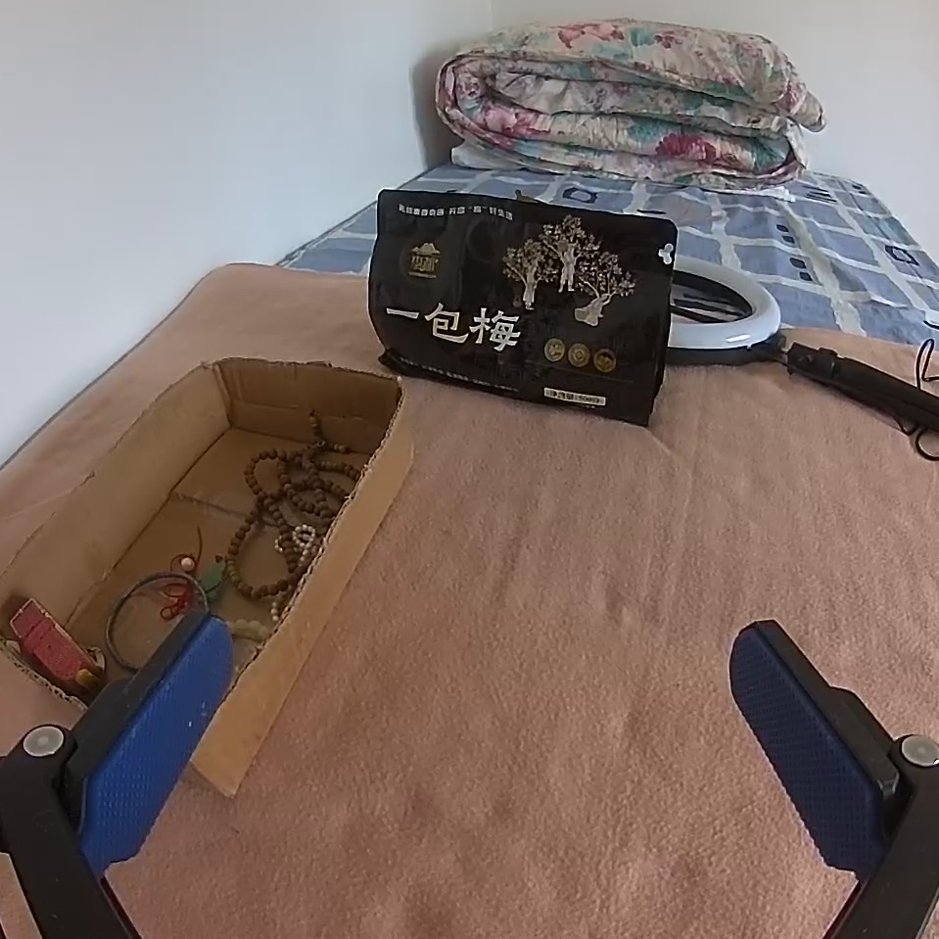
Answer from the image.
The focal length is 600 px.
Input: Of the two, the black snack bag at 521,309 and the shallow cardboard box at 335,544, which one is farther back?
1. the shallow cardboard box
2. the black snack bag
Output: 2.
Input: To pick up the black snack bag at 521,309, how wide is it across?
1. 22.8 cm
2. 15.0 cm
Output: 2.
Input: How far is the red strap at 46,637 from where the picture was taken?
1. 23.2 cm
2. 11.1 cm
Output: 1.
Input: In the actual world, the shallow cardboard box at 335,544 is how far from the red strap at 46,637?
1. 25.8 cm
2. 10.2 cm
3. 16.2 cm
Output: 3.
